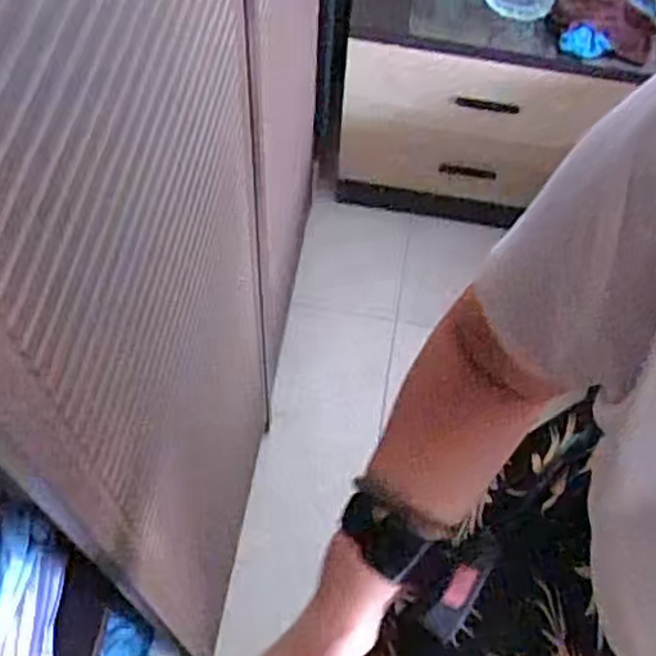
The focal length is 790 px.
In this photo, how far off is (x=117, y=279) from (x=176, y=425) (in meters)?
0.270

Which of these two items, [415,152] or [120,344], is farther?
[415,152]

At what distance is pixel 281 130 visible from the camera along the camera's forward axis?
1.594 meters

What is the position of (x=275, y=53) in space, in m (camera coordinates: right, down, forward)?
(-0.095, -0.499, 1.472)

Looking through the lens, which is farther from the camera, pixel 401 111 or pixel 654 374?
pixel 401 111

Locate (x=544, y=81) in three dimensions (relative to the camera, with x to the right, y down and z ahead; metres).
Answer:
(0.386, -0.437, 1.416)

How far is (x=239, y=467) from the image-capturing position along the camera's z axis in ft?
4.265

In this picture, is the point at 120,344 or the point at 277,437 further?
the point at 277,437

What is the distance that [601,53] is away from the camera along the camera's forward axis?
1295 millimetres

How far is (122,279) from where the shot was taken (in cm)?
105.8

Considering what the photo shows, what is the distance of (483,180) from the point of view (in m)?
1.619

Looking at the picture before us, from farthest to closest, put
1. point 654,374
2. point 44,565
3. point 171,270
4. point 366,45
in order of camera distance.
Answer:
point 366,45 → point 171,270 → point 44,565 → point 654,374

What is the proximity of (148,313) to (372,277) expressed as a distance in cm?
65.9

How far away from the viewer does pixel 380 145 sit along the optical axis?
4.990 ft

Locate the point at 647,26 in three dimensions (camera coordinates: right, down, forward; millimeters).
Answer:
(514, -484, 1280)

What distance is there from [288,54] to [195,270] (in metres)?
0.556

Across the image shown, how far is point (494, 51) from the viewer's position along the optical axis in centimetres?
136.2

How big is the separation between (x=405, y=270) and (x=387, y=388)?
0.846ft

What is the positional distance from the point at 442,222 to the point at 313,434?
1.777ft

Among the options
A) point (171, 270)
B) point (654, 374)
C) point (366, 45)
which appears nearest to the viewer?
point (654, 374)

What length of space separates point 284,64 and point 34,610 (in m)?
1.085

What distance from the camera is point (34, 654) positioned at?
0.761 m

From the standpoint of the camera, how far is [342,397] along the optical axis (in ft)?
5.340
